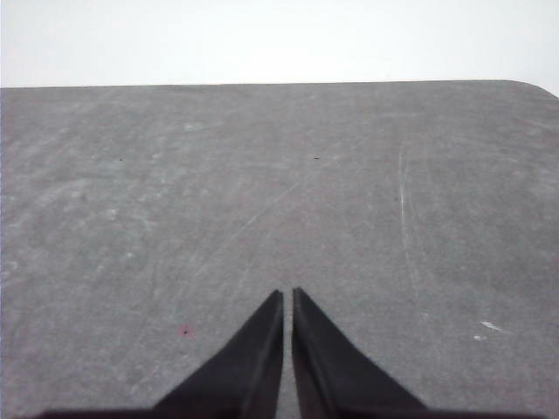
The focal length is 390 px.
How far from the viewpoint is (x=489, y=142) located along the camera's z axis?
47.8 cm

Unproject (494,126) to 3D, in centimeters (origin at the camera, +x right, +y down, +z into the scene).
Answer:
(27.1, -10.8, 51.9)

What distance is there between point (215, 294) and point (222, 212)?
102 mm

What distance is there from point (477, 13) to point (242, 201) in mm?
504

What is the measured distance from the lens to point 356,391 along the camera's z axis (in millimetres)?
71

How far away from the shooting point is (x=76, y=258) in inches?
12.32

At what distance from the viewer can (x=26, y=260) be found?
0.313m

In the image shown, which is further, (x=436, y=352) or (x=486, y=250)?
(x=486, y=250)

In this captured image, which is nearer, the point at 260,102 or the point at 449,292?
the point at 449,292

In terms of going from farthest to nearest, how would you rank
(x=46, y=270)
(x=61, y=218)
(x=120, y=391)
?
(x=61, y=218)
(x=46, y=270)
(x=120, y=391)

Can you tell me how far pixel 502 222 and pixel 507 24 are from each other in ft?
1.430

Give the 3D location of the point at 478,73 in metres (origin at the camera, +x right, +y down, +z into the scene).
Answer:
(0.318, -0.224, 0.661)

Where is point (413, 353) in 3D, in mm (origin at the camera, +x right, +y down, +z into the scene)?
(75, 87, 236)

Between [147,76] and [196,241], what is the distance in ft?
1.525

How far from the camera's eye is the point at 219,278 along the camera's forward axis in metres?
0.293

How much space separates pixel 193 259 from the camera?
310 mm

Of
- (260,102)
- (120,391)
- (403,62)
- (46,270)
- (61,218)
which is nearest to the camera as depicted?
(120,391)

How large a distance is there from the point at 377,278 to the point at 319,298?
48 millimetres

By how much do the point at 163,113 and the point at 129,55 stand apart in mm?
165

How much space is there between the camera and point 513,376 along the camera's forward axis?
22.3 cm

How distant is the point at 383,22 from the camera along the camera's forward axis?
0.624 meters

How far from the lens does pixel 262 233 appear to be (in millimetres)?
337

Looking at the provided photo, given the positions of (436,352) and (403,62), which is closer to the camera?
(436,352)
